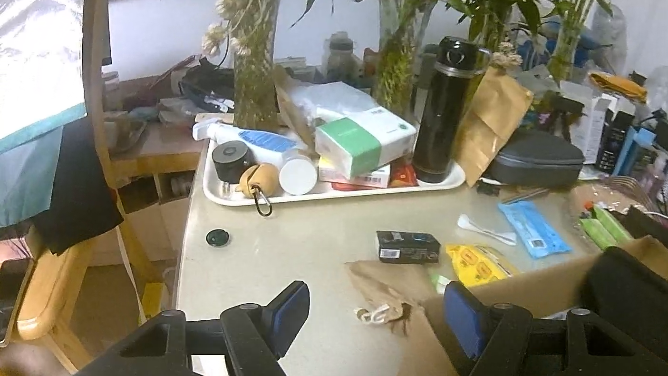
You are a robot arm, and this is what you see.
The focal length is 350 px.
- the cardboard box at (561, 284)/the tall black flask at (455, 67) closer to camera: the cardboard box
- viewer distance to the white tray at (212, 185): 47 cm
- the blue packet at (537, 235) observed depth: 49 cm
- the small black carton at (397, 248) measured length: 7 cm
